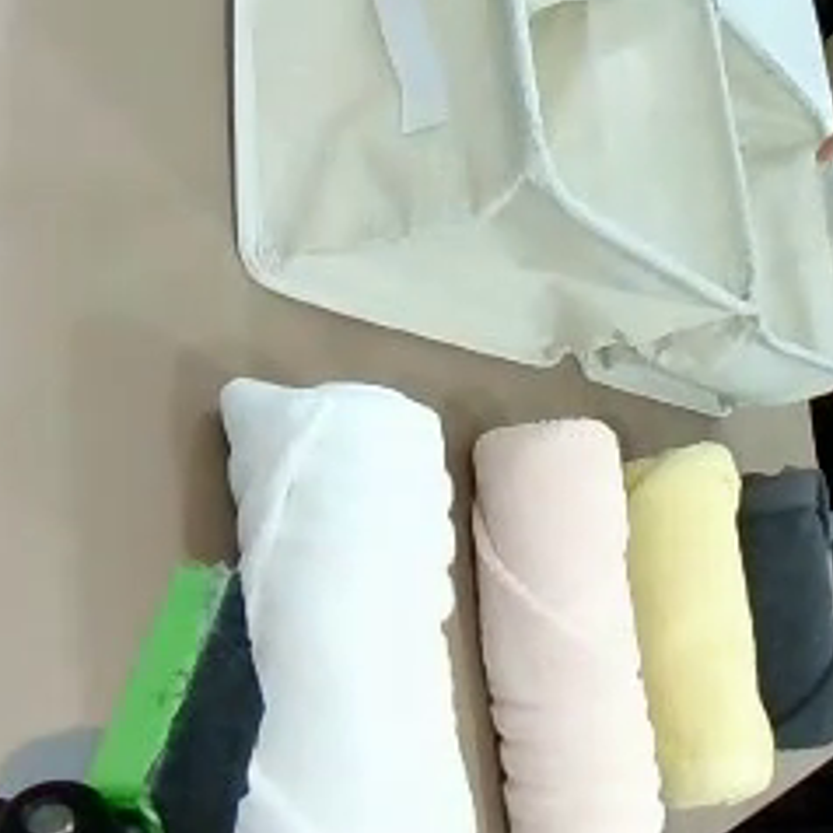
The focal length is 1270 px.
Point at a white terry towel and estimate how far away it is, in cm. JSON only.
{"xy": [358, 827], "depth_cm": 36.7}
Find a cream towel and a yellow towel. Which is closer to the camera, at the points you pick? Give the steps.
Cream towel: at (561, 652), depth ≈ 55.3 cm
Yellow towel: at (684, 558), depth ≈ 70.7 cm
Compare the depths: 55.3 < 70.7
Closer to the camera: cream towel
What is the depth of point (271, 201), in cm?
49.3
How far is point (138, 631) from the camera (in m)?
0.385
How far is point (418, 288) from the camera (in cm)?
53.7
